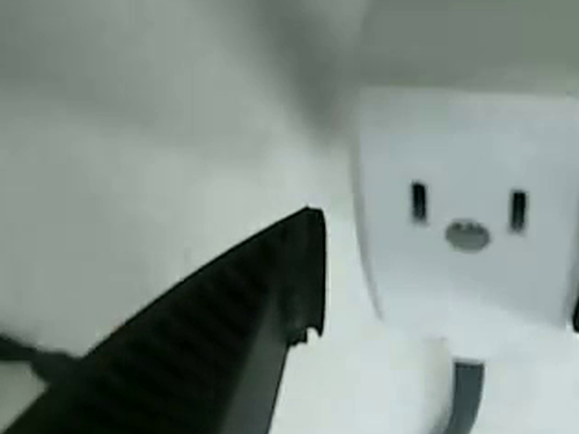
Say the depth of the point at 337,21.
120 millimeters

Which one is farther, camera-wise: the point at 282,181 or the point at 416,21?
The point at 282,181

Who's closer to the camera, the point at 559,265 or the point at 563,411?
The point at 559,265

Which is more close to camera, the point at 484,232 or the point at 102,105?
The point at 484,232

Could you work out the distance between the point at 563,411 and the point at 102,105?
106 millimeters

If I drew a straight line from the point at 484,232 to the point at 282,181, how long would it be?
42 millimeters

